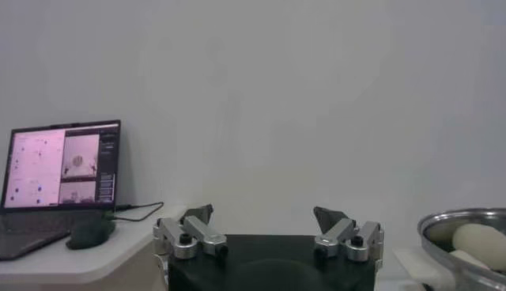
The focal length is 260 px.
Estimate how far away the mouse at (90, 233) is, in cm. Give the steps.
Physical size ≈ 5.0 cm
Edge pixels: (88, 221), (93, 247)
Size in the image = √((93 − 88)² + (247 − 221)²) = 26 px
Distance = focal length × physical size / size in the image = 260 × 5.0 / 26 = 50.0 cm
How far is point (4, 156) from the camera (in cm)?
80.6
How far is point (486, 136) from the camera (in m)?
0.588
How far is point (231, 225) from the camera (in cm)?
69.7
